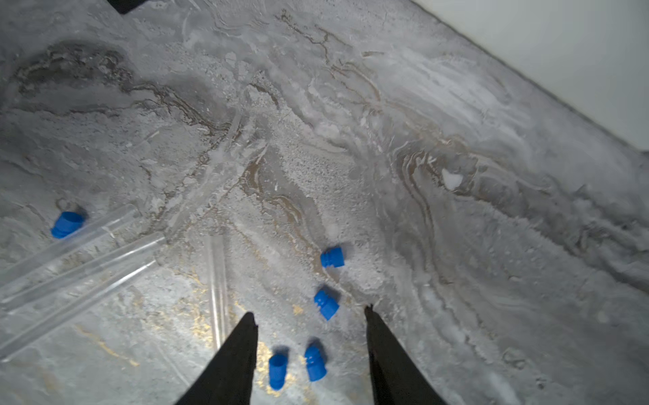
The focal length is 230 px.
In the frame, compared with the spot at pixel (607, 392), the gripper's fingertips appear higher.
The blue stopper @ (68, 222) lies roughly 0.240 m from the fingertips.
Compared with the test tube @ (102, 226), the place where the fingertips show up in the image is lower.
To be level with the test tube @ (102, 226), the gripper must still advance 0.111 m.
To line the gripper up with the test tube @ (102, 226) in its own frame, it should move 0.196 m left and 0.027 m down.
